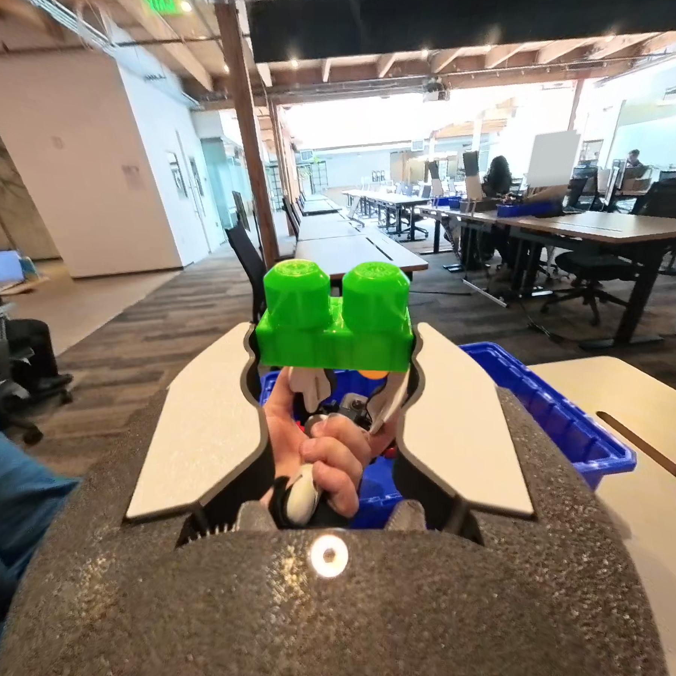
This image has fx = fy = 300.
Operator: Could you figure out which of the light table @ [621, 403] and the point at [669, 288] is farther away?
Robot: Looks like the point at [669, 288].
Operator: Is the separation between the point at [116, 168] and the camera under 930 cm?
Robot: yes
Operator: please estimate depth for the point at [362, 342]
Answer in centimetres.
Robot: It's roughly 12.4 cm from the lens.
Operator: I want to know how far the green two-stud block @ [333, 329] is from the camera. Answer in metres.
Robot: I'd say 0.125 m.
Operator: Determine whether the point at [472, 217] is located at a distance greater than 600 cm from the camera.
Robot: no
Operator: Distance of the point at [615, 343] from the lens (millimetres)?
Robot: Around 2097 mm.
